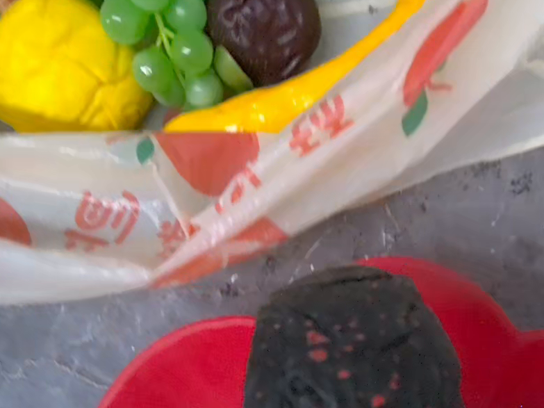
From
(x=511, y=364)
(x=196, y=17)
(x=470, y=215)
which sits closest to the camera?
(x=511, y=364)

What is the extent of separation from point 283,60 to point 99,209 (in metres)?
0.104

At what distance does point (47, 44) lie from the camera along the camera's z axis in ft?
0.783

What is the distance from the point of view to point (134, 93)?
250 mm

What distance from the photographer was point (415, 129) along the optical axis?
6.40 inches

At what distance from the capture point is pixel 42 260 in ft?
0.615

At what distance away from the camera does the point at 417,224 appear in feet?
0.730

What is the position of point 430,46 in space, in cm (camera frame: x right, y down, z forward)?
(5.2, -4.7, 15.2)

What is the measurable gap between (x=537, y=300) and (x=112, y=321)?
0.204 meters

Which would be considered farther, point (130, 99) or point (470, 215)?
point (130, 99)

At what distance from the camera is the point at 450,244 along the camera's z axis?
214mm

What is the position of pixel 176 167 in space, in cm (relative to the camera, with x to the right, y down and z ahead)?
(-3.6, -1.2, 20.2)

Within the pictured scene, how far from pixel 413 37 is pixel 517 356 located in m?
0.108

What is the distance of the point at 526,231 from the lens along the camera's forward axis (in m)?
0.207

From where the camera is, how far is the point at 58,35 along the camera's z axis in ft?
0.787

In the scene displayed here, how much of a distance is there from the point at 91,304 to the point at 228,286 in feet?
0.227

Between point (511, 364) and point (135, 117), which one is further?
point (135, 117)

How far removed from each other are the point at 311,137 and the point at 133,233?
82 millimetres

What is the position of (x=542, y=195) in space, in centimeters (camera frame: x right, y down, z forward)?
(13.4, -0.4, 21.2)

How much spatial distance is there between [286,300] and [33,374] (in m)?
0.204

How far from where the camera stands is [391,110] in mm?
157

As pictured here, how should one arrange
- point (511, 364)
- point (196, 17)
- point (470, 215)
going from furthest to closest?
1. point (196, 17)
2. point (470, 215)
3. point (511, 364)
